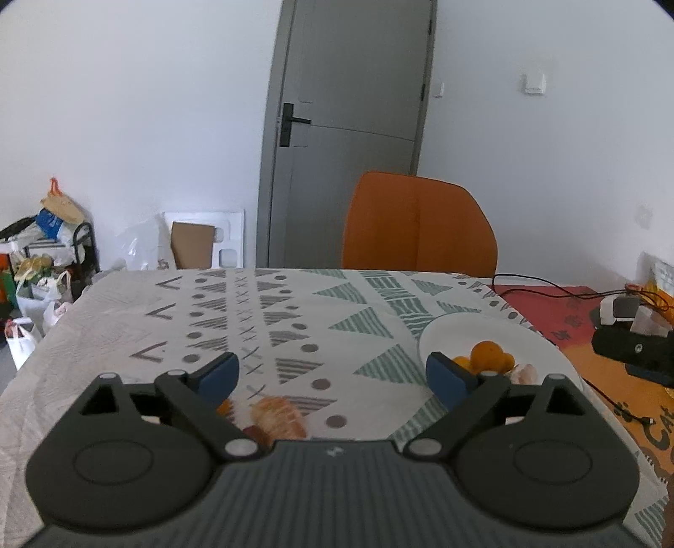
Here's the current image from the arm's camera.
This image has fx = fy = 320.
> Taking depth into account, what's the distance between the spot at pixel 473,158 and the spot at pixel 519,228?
Straight line: 0.42 metres.
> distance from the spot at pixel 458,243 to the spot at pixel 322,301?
My estimate is 0.57 metres.
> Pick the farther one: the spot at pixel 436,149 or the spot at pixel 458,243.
That's the spot at pixel 436,149.
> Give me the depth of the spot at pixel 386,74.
Estimated at 1.44 metres.
